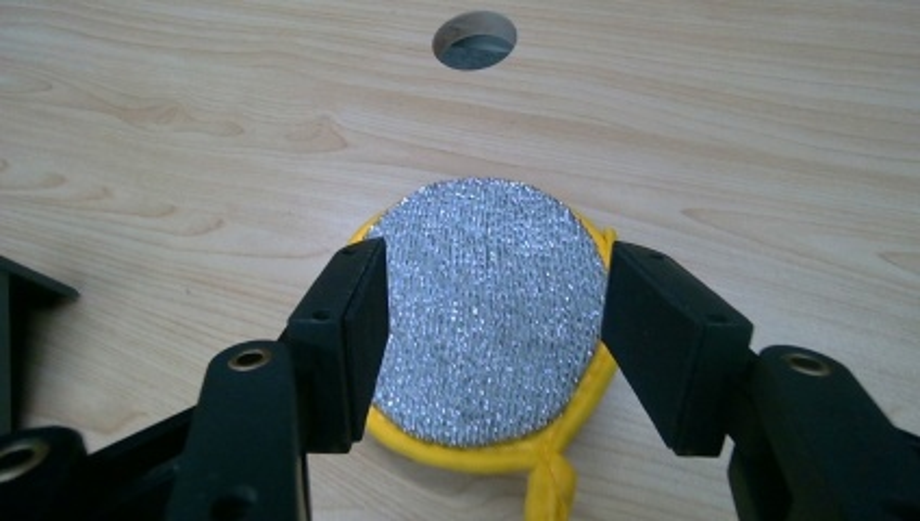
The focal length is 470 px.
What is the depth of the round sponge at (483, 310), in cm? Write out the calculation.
True span ≈ 11.1 cm
Edge pixels: (483, 179), (483, 472)
Apparent span = 472 - 179 = 293 px
Depth = focal length × true span / apparent span = 470 × 11.1 / 293 = 17.8 cm
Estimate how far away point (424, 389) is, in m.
0.163
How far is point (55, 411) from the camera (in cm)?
21.3
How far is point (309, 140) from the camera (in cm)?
26.0
